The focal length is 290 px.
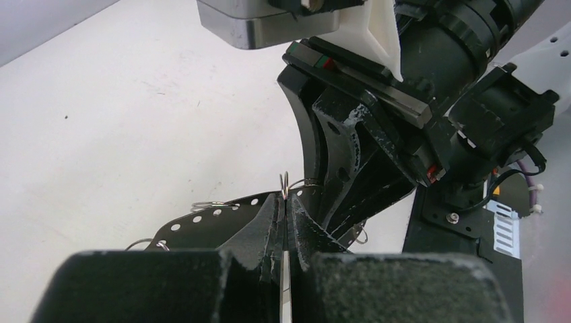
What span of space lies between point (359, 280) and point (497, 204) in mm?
432

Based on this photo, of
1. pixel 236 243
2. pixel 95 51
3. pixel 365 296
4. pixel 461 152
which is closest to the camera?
pixel 365 296

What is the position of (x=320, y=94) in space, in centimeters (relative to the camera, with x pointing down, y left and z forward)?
(-3.3, -1.5, 14.0)

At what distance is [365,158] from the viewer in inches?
5.63

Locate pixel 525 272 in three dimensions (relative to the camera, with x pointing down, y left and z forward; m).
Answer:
(0.124, -0.265, 0.325)

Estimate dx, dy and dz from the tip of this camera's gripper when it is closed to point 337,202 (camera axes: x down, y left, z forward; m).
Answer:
(0.005, -0.029, 0.019)

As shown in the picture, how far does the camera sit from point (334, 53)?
128 mm

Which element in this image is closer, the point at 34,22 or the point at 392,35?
the point at 392,35

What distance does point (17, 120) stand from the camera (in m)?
0.46

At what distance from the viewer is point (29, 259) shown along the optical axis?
1.077 feet

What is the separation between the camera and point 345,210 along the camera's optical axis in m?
0.18

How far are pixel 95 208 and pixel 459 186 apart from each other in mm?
463

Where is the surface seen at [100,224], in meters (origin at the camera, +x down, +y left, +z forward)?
(0.075, 0.232, 0.355)

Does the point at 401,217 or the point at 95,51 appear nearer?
the point at 401,217

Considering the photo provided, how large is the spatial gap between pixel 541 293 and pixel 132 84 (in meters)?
0.65

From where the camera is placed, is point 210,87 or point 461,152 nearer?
point 461,152

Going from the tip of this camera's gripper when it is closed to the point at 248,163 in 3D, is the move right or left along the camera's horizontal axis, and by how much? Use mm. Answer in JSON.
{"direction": "left", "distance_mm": 57}

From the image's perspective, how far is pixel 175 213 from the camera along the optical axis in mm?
364

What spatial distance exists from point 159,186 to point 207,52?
303mm

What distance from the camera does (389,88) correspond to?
0.390ft

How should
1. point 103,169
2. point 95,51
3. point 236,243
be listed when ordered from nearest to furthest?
point 236,243 < point 103,169 < point 95,51

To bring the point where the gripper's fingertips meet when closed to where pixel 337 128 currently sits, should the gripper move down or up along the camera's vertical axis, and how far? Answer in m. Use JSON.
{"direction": "up", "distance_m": 0.033}

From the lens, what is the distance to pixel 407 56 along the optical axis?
0.14 m

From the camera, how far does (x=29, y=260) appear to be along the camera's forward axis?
32.8cm

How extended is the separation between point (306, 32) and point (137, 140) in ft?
1.33

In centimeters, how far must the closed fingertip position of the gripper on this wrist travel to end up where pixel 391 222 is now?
24.9
